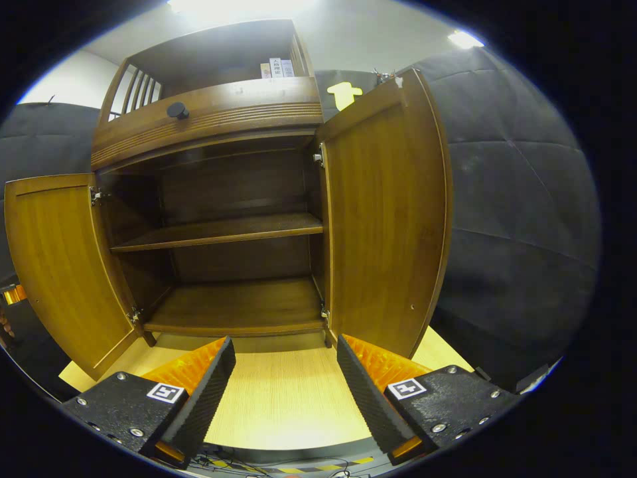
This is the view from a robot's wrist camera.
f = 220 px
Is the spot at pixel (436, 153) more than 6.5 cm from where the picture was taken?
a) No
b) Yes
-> b)
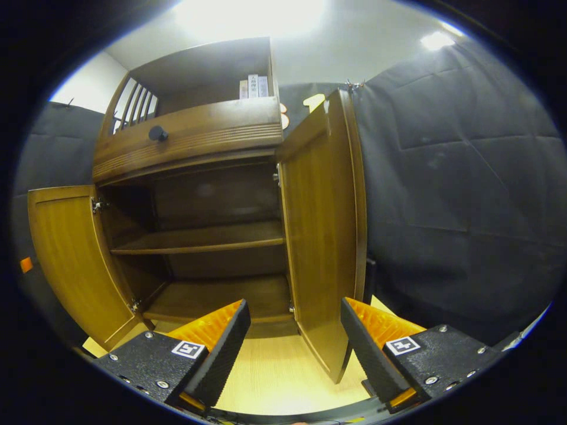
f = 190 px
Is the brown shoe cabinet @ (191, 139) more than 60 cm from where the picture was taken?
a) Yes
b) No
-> b)
